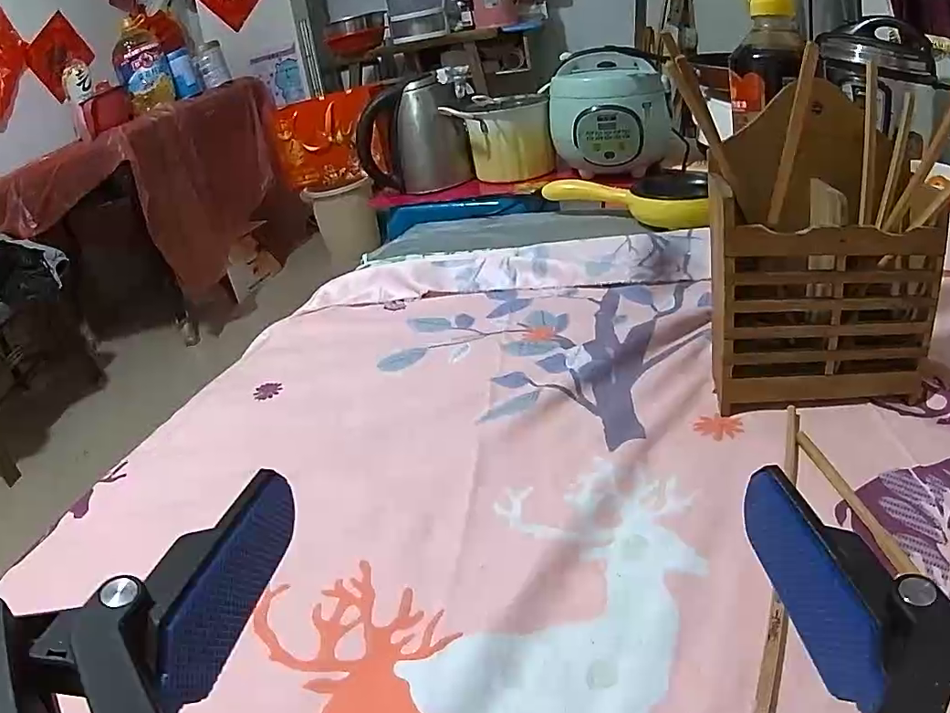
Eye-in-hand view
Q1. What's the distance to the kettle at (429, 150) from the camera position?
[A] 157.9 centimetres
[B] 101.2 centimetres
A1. [B] 101.2 centimetres

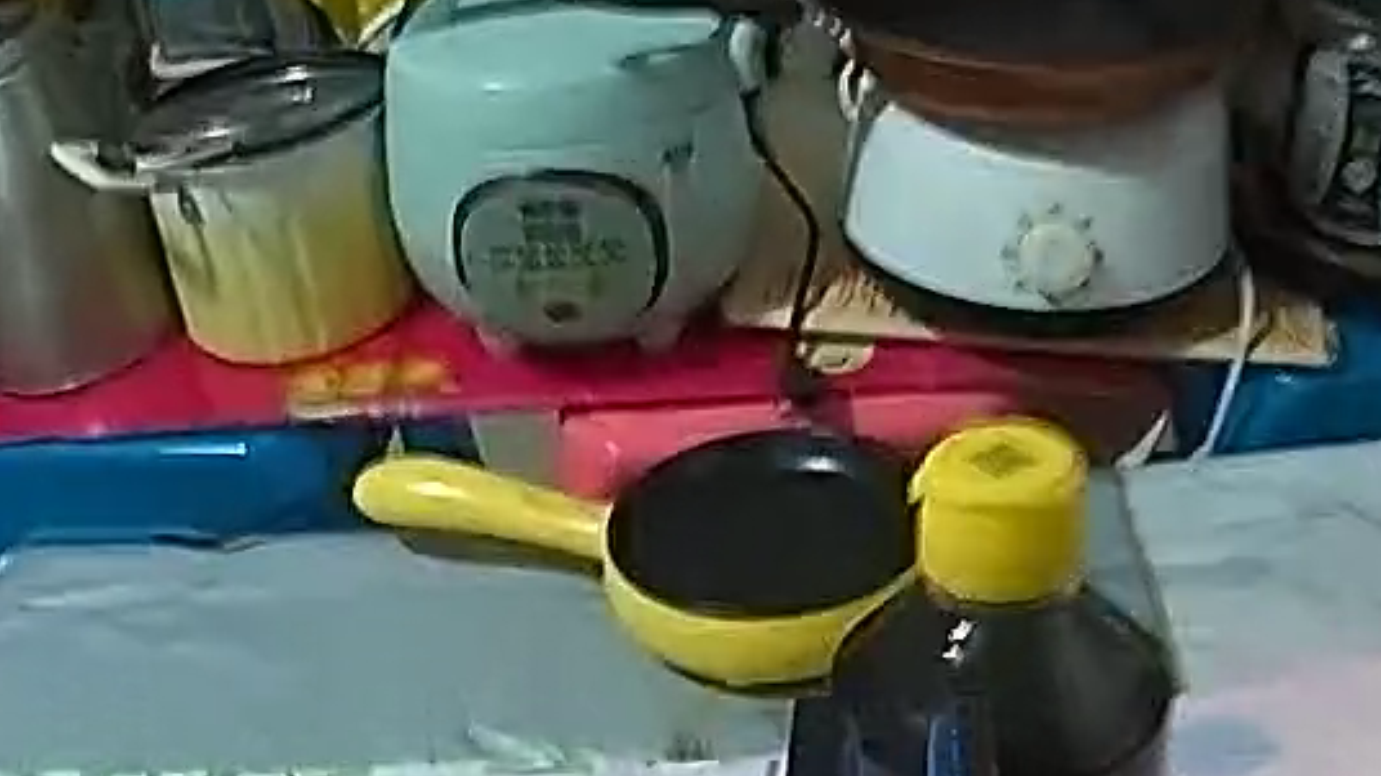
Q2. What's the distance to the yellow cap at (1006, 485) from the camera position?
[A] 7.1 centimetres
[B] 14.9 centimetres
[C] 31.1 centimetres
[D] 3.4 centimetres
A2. [C] 31.1 centimetres

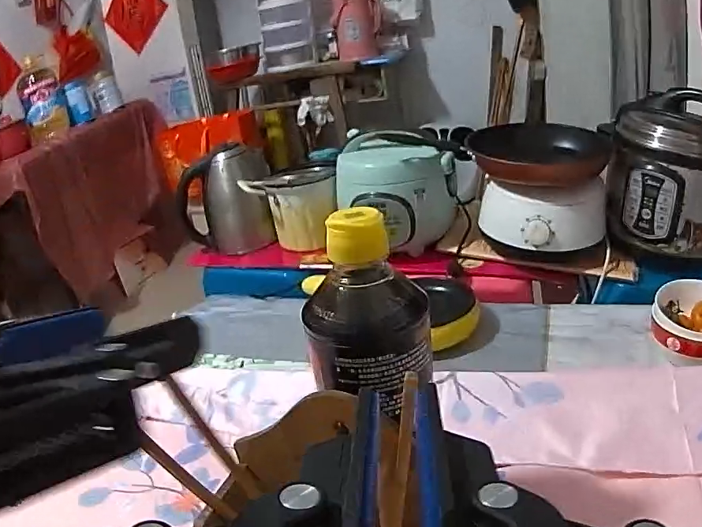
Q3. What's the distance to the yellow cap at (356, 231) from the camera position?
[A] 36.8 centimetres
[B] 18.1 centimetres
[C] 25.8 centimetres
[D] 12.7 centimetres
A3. [C] 25.8 centimetres

